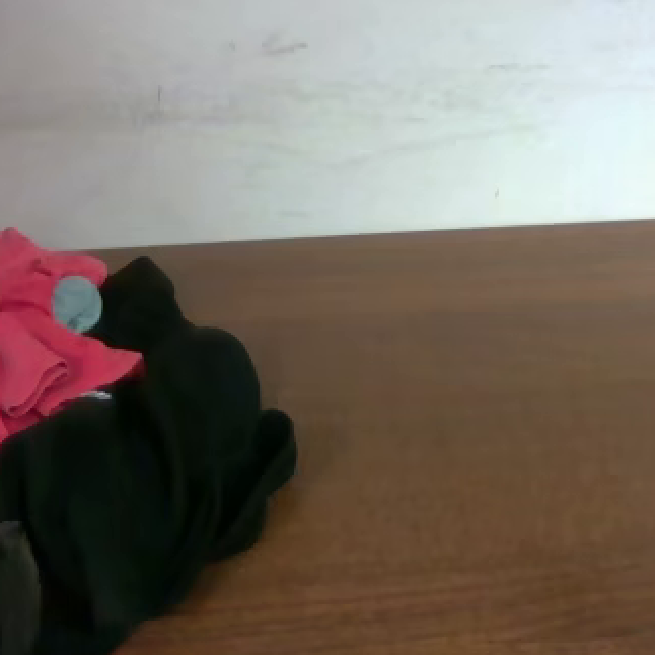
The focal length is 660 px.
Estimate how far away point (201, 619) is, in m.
0.278
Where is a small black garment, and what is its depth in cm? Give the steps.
Position in the image: (149, 471)
Edge pixels: (26, 430), (225, 559)
Apparent size = √((225 − 26)² + (559 − 430)²) = 237 px
Physical size ≈ 10.4 cm
Depth = focal length × physical size / apparent size = 660 × 10.4 / 237 = 29.0 cm
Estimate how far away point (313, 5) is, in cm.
52.5
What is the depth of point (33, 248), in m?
0.479
